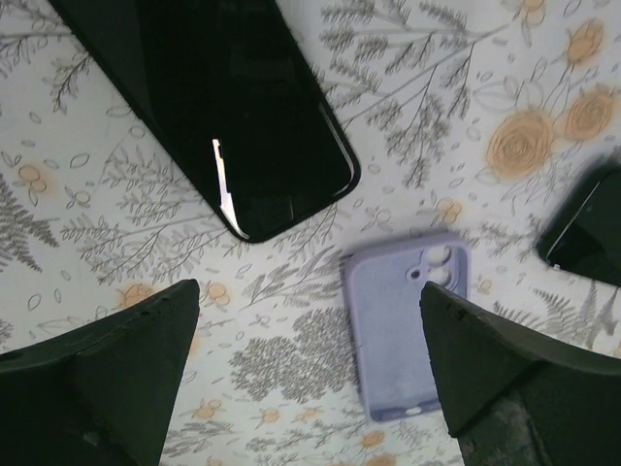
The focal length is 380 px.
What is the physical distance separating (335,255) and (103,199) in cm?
12.8

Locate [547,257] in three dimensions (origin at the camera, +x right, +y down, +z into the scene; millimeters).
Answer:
(148, 13, 236)

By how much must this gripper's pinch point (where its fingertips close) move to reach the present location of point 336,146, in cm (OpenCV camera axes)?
(1.4, -6.3, 3.4)

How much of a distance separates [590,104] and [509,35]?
0.065 meters

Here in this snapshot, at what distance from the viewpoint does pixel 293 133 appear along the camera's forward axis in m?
0.177

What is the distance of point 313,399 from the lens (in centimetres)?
28.0

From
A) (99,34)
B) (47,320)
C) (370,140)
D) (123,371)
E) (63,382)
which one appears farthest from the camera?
(47,320)

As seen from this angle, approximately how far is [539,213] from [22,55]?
0.280 metres

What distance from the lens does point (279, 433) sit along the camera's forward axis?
0.960 ft

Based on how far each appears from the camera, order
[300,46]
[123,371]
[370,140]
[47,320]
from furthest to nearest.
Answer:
[47,320], [370,140], [300,46], [123,371]

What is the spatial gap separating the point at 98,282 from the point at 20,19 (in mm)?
128

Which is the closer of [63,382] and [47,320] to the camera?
[63,382]

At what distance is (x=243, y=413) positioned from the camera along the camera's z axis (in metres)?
0.276

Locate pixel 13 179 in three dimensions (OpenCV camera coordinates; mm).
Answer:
(-143, -27, 179)

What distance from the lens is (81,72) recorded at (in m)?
0.163

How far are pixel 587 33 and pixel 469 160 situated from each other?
3.17 inches

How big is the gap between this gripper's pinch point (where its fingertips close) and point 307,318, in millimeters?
100

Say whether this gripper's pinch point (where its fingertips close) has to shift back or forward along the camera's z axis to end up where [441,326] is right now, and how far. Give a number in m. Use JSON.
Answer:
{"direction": "back", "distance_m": 0.026}

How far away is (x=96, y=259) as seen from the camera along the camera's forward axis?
20.4cm

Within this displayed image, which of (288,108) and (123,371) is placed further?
(288,108)

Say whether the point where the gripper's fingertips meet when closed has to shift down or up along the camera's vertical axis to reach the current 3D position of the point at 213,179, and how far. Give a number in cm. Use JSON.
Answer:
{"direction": "up", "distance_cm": 4.7}

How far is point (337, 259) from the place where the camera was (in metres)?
0.226

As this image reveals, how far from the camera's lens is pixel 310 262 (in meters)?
0.225

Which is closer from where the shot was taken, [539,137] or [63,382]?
[63,382]

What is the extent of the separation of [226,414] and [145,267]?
132 mm

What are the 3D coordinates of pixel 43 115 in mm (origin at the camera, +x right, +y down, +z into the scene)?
(-121, -55, 168)

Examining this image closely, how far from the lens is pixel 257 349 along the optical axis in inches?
9.80
